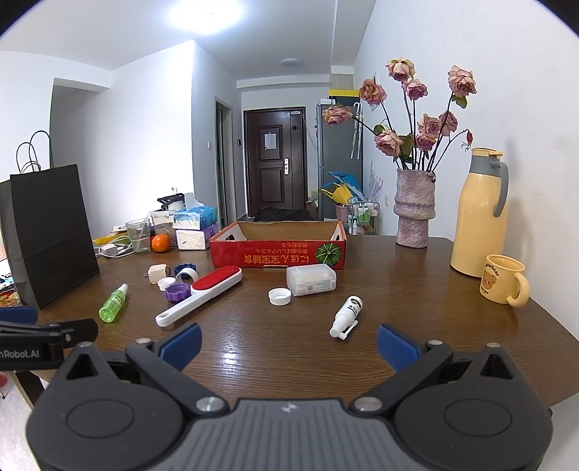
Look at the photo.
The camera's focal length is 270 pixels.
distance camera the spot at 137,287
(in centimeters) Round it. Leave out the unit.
57
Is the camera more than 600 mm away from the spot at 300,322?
No.
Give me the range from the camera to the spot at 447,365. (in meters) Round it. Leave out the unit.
0.07
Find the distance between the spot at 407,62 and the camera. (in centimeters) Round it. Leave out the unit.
51
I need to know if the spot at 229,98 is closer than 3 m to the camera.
No.
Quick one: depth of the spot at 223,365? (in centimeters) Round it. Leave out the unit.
33
